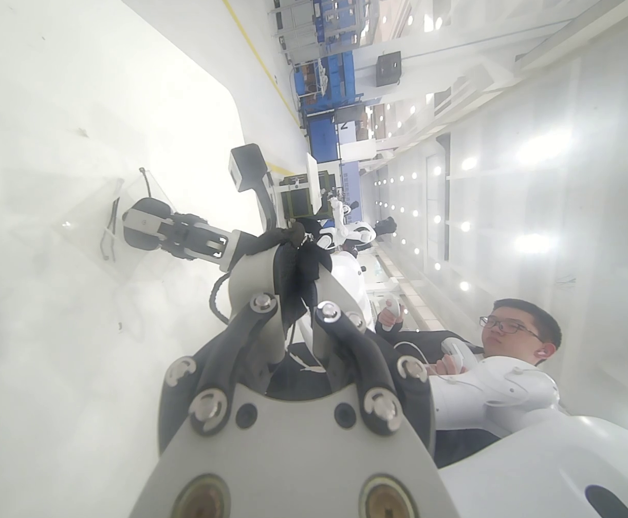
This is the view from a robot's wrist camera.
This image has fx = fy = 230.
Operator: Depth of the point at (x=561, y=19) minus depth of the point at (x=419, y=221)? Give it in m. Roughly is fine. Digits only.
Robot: -3.0
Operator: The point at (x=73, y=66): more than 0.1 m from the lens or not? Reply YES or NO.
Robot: YES.
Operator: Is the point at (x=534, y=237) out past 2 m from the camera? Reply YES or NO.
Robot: YES.
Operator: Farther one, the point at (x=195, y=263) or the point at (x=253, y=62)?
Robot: point at (x=253, y=62)
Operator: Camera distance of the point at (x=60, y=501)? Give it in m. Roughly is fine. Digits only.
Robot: 0.2
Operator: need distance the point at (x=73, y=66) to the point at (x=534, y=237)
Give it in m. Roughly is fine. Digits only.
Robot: 5.2
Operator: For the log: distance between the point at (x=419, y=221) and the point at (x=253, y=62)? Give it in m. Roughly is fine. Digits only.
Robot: 5.4
